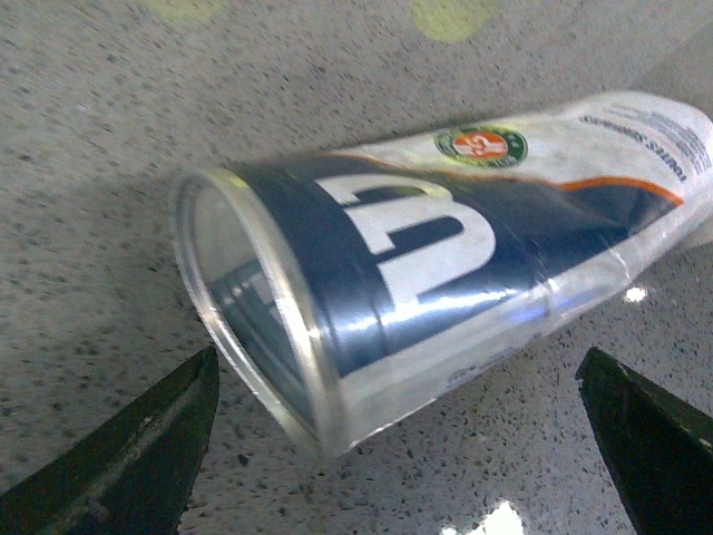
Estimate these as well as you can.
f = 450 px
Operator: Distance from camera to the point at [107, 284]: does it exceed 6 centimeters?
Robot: Yep.
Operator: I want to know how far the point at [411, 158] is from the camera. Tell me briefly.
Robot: Close to 13.1 centimeters.
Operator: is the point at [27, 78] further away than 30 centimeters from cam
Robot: Nope.
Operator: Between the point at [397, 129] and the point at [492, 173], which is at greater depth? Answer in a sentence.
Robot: The point at [397, 129] is farther.
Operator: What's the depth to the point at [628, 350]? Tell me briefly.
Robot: About 20.9 centimeters.
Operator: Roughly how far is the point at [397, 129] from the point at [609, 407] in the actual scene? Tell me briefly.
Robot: 14.7 centimeters
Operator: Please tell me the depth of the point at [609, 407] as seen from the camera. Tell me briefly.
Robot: Looks like 9.1 centimeters.
